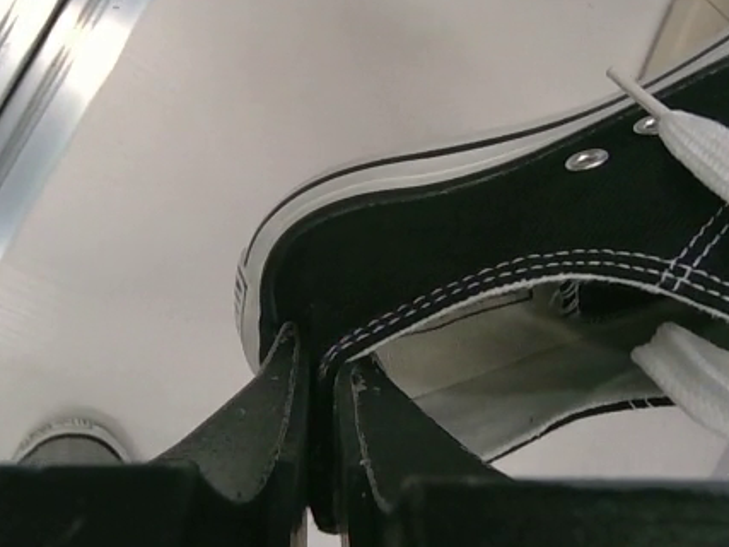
Along the camera's viewing axis, the black sneaker at (x=567, y=233) is 5.2 inches out.
The camera is separated from pixel (x=33, y=240) by 15.0 inches.
The distance from the camera to pixel (x=465, y=358) is 6.2 inches.
The distance between the lens and pixel (x=396, y=421) is 3.5 inches.
The nearer to the camera, of pixel (x=405, y=325) and pixel (x=89, y=351), is pixel (x=405, y=325).
Pixel (x=43, y=253) is at a depth of 15.2 inches.
